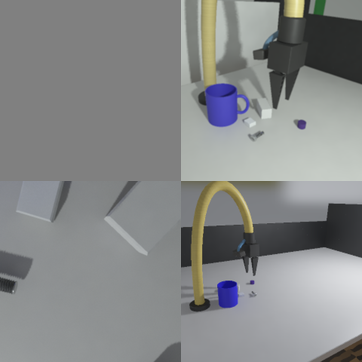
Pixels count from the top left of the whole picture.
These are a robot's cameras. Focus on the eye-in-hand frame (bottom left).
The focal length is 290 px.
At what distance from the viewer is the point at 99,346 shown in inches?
8.45

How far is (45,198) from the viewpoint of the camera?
188mm

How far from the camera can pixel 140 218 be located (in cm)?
16.8

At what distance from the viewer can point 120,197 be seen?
0.659 feet

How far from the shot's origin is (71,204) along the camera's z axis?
0.202m

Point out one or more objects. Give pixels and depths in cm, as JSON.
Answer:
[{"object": "block", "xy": [40, 194], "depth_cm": 18.8}]

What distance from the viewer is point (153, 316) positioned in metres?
0.211
